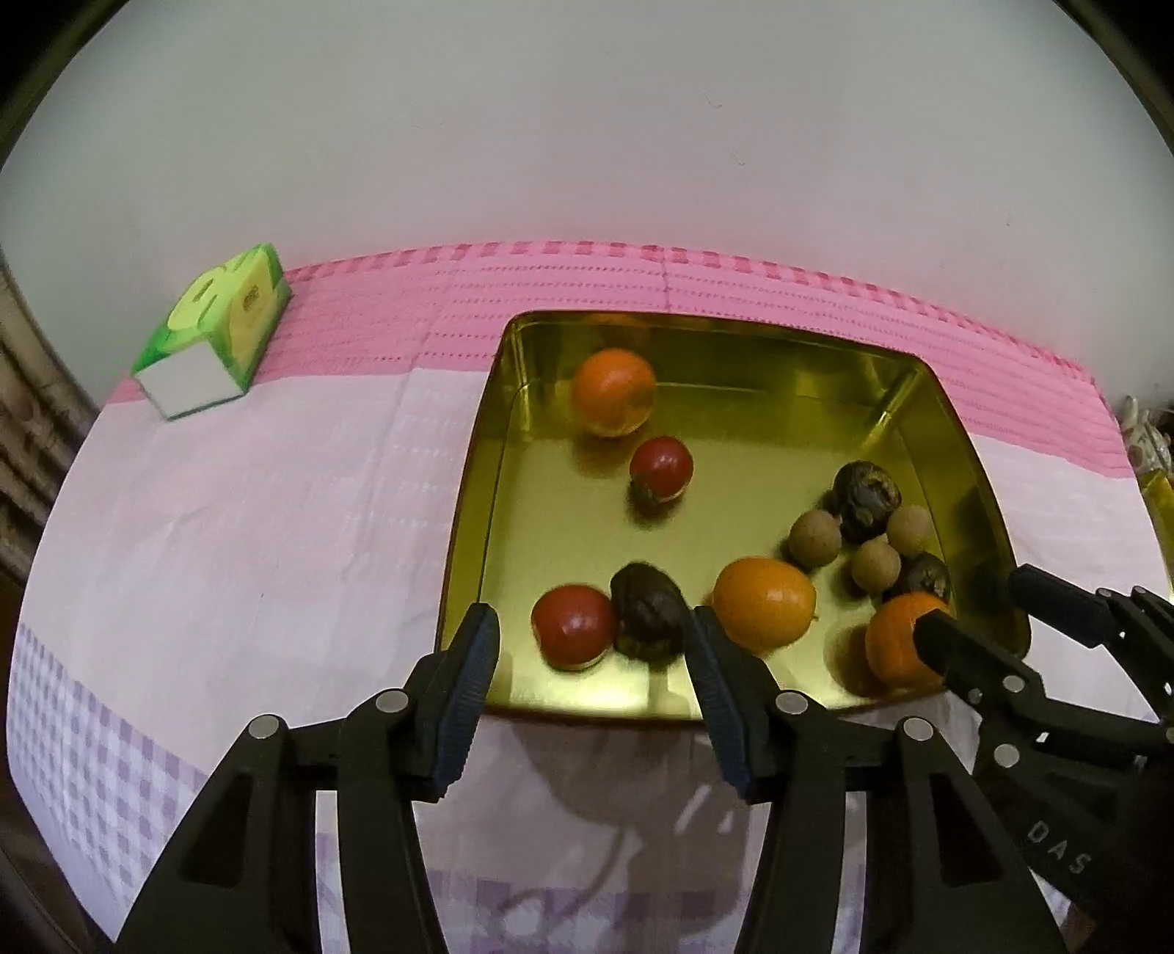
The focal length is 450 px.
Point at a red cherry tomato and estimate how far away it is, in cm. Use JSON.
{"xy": [572, 621], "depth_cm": 14.7}
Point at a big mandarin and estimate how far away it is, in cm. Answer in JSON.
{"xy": [764, 601], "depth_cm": 14.7}
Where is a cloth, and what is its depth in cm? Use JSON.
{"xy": [234, 561], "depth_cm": 18.2}
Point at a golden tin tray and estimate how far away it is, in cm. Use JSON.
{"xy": [768, 405], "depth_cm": 23.5}
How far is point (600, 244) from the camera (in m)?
0.322
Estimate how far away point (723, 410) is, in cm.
23.3
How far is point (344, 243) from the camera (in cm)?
32.2
